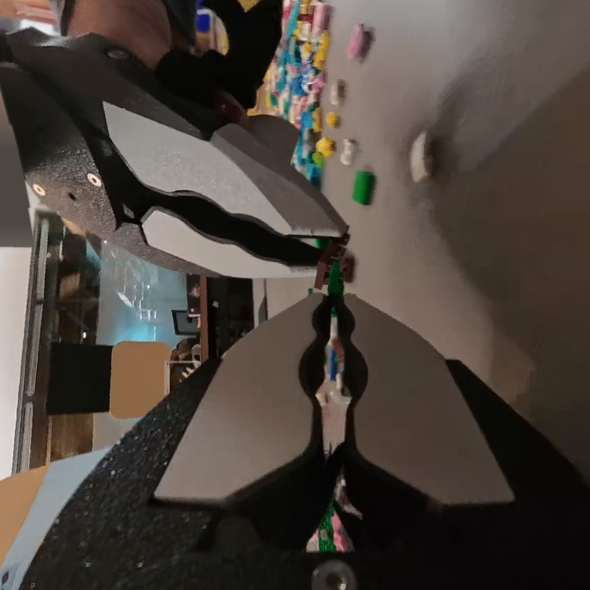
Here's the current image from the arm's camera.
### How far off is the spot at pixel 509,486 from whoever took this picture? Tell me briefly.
About 6.0 cm from the camera.

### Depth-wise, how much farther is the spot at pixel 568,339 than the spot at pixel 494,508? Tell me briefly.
Close to 3.1 cm.

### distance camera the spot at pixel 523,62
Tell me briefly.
I'd say 10.6 cm.

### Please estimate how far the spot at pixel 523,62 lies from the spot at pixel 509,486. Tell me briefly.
They're about 11.3 cm apart.

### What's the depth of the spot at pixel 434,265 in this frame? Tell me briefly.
That's 14.7 cm.

